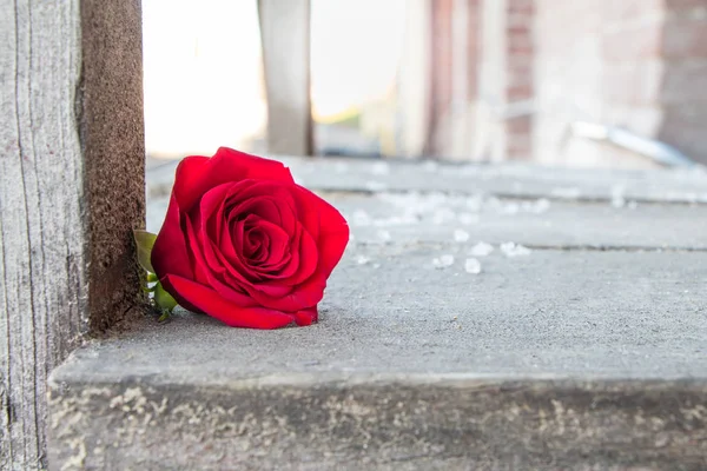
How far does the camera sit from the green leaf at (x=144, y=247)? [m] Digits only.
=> 0.465
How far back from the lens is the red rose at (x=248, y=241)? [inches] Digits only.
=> 17.6
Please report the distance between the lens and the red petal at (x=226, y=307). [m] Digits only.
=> 0.449
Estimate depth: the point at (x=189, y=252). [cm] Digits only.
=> 44.8
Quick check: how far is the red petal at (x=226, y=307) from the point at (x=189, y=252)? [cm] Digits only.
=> 2.7
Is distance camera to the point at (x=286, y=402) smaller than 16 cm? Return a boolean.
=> false
